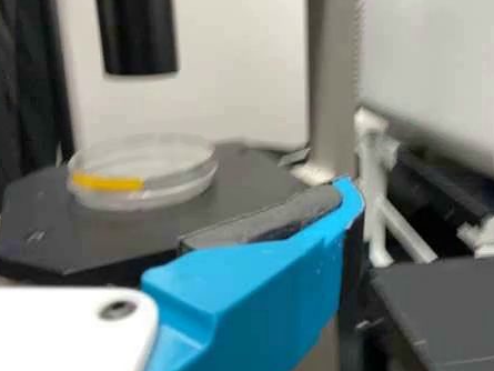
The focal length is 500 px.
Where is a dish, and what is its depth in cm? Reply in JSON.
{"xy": [159, 177], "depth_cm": 30.1}
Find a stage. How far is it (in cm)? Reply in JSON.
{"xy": [64, 238], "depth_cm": 26.3}
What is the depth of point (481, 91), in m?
0.374
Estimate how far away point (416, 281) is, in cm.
25.3
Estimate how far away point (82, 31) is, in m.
1.045
